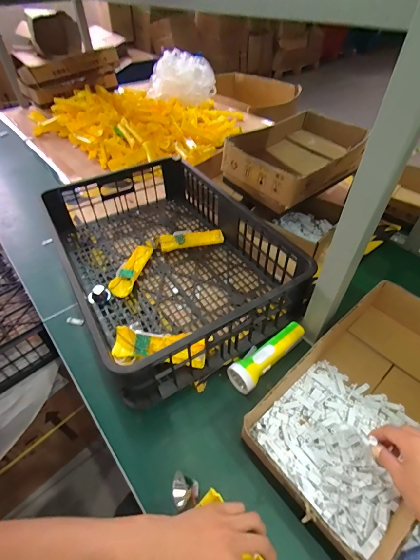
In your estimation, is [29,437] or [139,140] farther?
[139,140]

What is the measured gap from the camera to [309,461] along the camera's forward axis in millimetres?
435

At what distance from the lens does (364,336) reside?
590mm

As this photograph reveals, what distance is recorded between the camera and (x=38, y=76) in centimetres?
128.4

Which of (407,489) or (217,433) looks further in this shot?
(217,433)

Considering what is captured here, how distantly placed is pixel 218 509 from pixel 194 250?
1.809ft

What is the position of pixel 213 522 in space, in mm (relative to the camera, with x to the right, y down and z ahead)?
(4, 284, 347)

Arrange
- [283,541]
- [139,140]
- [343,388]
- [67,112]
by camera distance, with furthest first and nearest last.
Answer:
[67,112] > [139,140] > [343,388] > [283,541]

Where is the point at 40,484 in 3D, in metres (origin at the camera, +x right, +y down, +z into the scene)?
(-0.593, 0.714, 1.036)

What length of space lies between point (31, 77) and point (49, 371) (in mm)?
1325

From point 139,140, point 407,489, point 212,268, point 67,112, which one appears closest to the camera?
point 407,489

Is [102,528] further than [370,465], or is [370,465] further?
[370,465]

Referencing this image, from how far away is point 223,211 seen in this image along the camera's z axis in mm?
776

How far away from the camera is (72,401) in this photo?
0.944 meters

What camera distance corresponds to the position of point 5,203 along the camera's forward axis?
0.980 m

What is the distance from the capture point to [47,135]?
1.361 metres

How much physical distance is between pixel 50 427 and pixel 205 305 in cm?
69.8

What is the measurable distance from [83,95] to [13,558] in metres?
1.621

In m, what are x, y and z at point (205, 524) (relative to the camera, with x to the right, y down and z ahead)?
(-0.005, 0.284, 0.344)

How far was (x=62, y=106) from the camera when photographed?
4.299ft

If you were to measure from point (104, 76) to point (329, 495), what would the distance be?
1.871m

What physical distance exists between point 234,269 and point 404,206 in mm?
514

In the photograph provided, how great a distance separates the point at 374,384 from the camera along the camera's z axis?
53.2 centimetres
